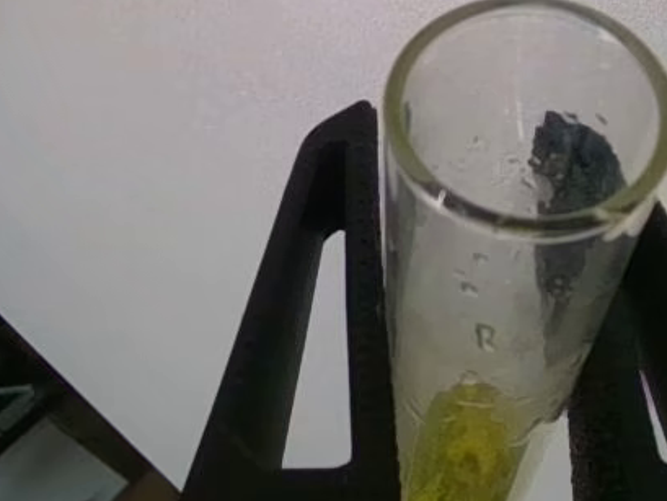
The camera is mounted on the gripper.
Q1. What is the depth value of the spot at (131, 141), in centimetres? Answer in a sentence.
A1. The distance between the lens and the spot at (131, 141) is 31.3 centimetres.

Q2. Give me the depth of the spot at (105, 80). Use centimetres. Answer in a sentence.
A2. The spot at (105, 80) appears at a camera distance of 30.2 centimetres.

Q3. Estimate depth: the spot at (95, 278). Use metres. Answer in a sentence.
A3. From the lens, the spot at (95, 278) is about 0.388 metres away.

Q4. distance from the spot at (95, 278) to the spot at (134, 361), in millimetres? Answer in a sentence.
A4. The distance separating the spot at (95, 278) and the spot at (134, 361) is roughly 41 millimetres.

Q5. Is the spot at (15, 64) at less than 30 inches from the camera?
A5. yes

